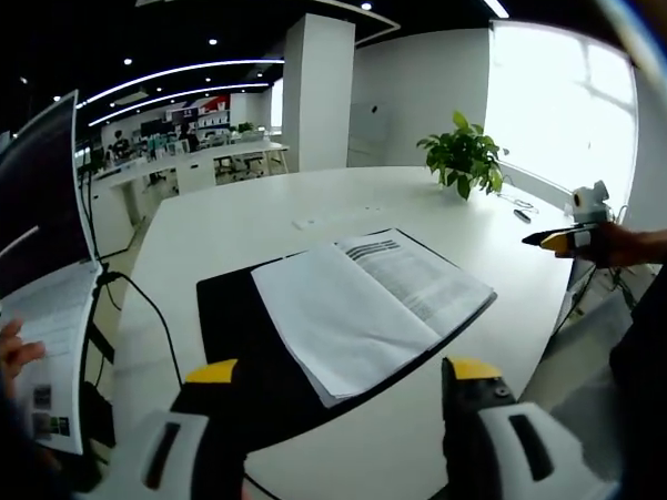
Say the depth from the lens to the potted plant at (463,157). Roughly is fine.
78 centimeters
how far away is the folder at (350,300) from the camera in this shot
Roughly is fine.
36 centimeters
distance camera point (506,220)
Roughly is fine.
74 centimeters
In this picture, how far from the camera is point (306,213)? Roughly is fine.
67 centimeters
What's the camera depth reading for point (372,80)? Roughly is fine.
292 centimeters
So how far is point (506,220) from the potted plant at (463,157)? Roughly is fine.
31 centimeters
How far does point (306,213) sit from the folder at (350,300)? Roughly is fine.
38 centimeters
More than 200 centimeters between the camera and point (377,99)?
yes
